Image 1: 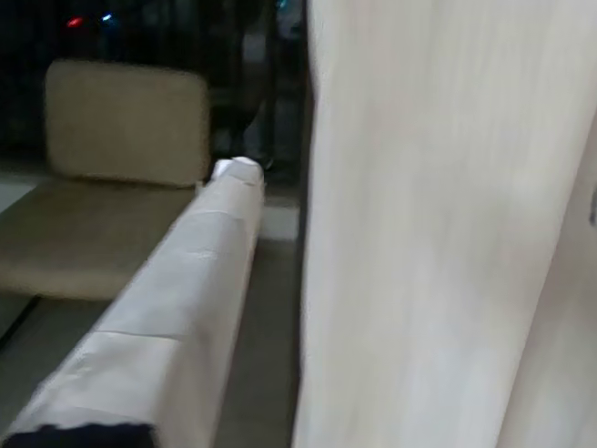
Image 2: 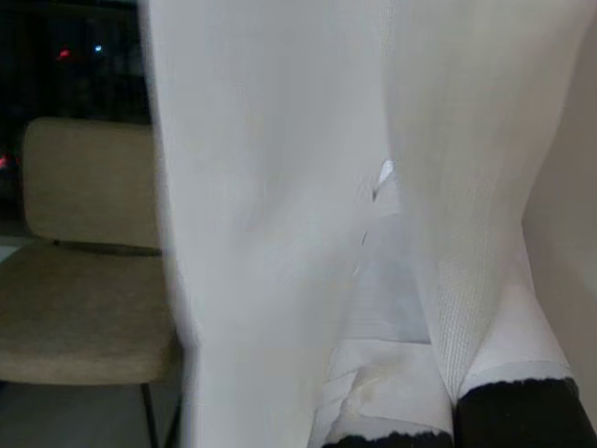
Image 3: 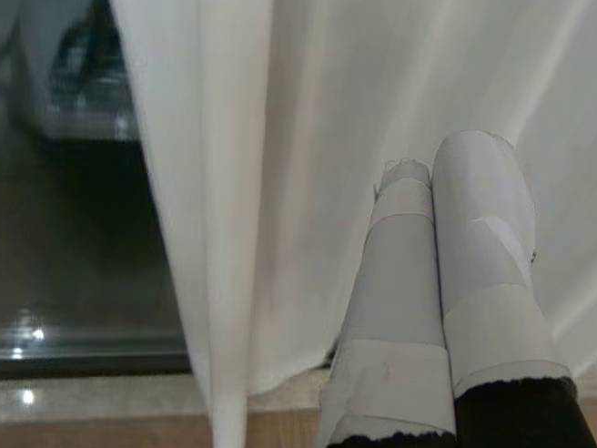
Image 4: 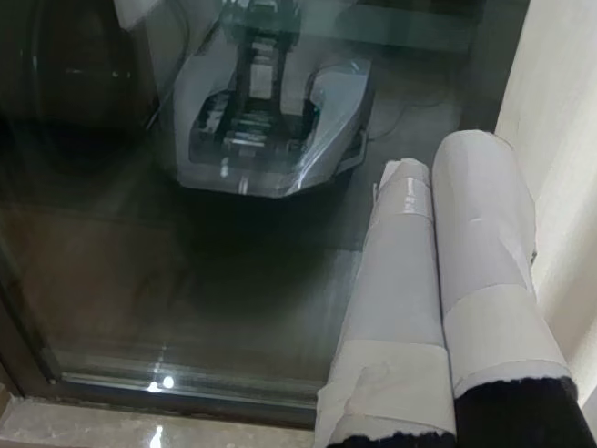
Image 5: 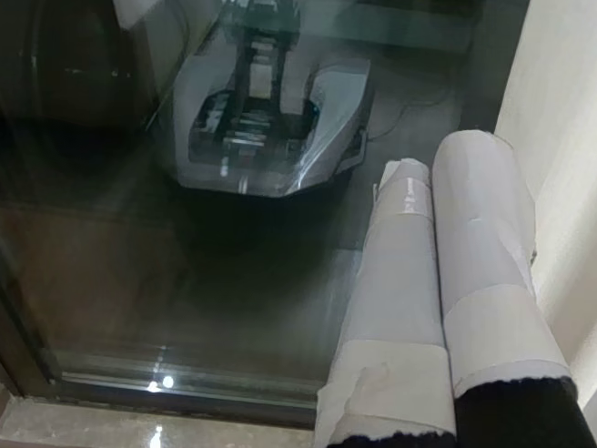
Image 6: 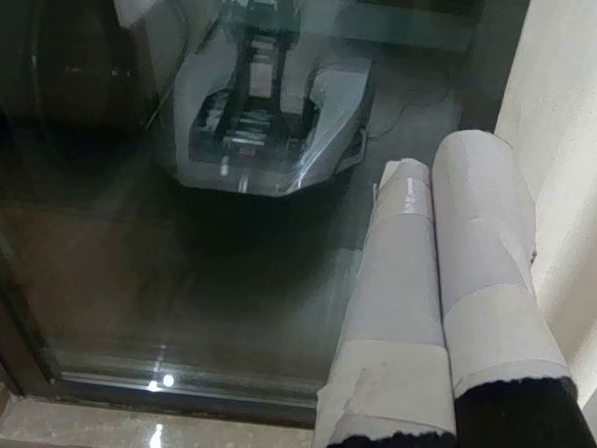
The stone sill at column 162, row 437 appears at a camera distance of 1.22 metres.
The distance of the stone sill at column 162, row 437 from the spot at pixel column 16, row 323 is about 0.35 metres.
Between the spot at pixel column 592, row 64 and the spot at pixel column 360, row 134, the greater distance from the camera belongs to the spot at pixel column 360, row 134.
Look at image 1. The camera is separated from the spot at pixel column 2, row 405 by 1.81 metres.
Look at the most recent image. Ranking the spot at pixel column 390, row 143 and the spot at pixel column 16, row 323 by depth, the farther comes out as the spot at pixel column 16, row 323.
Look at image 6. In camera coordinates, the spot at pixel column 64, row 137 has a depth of 0.81 metres.
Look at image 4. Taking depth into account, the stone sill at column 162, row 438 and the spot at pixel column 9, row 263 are 0.46 metres apart.
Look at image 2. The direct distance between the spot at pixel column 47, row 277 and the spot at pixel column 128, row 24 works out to 0.81 metres.
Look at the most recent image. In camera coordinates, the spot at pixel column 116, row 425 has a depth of 1.24 metres.
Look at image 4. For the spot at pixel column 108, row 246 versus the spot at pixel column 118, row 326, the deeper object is the spot at pixel column 118, row 326.
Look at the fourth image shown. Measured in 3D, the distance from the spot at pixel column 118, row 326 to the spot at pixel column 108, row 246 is 0.23 metres.
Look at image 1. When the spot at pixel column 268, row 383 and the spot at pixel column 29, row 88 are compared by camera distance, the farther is the spot at pixel column 29, row 88.
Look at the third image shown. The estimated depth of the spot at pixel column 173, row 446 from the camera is 1.14 metres.
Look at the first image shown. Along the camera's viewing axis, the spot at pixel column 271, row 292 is 2.19 metres out.
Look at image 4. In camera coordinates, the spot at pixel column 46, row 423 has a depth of 1.26 metres.
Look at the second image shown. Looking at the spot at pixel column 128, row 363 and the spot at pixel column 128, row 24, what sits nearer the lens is the spot at pixel column 128, row 363.
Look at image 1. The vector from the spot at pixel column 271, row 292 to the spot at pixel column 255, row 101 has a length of 0.71 metres.
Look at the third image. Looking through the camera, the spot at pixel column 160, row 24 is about 0.44 metres away.
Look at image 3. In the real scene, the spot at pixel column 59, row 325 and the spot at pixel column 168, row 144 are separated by 0.79 metres, point to point.
